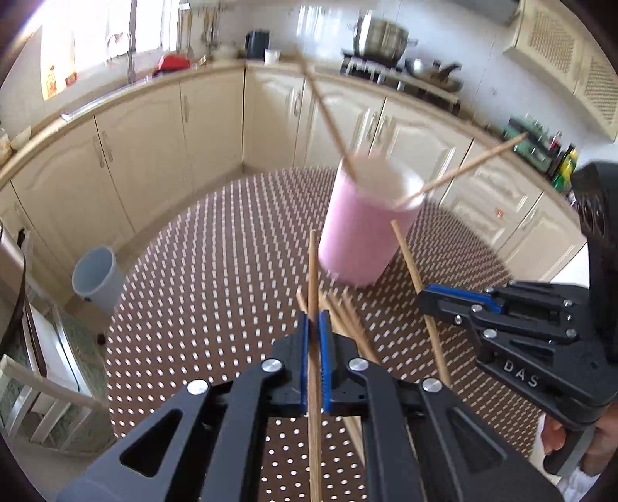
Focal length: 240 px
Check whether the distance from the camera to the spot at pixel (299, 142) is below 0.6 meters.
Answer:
no
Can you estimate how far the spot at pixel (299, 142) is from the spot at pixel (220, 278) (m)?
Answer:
approx. 1.12 meters
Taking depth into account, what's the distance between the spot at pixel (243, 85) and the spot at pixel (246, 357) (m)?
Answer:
approx. 1.42 meters
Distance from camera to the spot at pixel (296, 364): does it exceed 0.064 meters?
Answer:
yes
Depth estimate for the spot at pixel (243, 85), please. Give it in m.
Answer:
approx. 1.05 meters
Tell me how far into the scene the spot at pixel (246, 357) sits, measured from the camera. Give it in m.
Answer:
approx. 0.20 meters
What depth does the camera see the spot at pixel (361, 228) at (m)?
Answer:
approx. 0.19 meters
